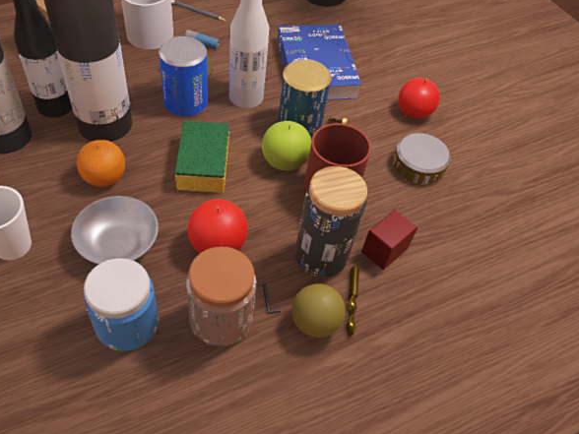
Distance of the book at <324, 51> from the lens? 105.2 centimeters
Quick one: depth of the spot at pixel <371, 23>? 117.3 centimeters
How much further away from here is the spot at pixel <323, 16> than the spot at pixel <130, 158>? 27.9 centimeters
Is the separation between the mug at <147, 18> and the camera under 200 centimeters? Yes
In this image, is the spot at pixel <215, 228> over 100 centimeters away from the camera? No
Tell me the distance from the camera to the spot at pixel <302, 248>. 76.6 centimeters
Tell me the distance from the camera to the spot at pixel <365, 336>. 75.0 centimeters
